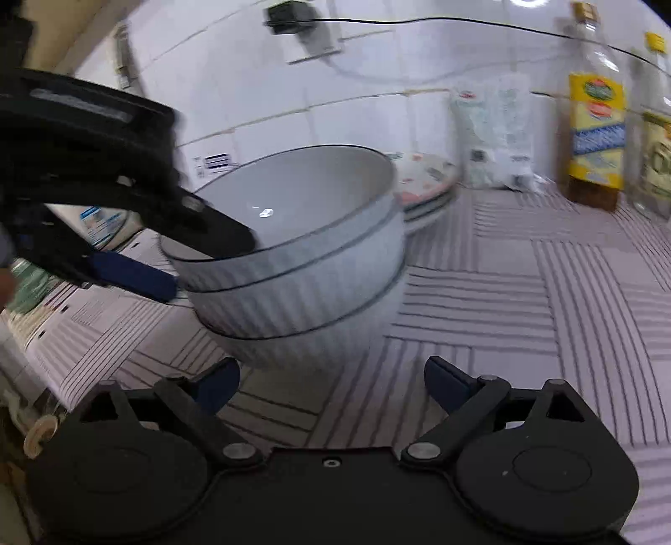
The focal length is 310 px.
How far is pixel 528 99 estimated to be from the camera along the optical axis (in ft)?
0.858

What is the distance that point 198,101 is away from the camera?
452 mm

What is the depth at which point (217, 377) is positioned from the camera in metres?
0.108

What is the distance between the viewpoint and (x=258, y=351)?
4.74 inches

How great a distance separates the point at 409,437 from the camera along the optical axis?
120mm

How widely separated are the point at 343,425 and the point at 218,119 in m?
0.528

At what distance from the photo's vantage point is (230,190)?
0.166 m

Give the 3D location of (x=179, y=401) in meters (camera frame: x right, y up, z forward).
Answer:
(-0.041, -0.031, 0.074)

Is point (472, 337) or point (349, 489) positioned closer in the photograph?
point (349, 489)

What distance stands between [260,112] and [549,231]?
1.432 ft

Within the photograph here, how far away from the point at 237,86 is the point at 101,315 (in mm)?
398

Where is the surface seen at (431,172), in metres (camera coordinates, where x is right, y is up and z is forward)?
(0.108, 0.123, 0.305)

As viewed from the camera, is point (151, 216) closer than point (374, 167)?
Yes

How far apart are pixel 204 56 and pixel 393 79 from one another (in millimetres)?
327

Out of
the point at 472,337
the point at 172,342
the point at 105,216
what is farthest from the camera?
the point at 105,216

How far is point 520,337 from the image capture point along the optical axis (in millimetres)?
149

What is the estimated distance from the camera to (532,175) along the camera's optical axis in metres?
0.296

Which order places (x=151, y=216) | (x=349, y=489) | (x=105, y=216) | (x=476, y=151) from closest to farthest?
1. (x=349, y=489)
2. (x=151, y=216)
3. (x=476, y=151)
4. (x=105, y=216)

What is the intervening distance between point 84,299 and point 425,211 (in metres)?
0.407

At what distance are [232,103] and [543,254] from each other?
0.494 meters

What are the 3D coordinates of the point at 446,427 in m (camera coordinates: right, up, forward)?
(0.027, -0.032, 0.063)

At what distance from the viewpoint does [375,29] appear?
301 mm

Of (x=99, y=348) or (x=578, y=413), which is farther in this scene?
(x=99, y=348)
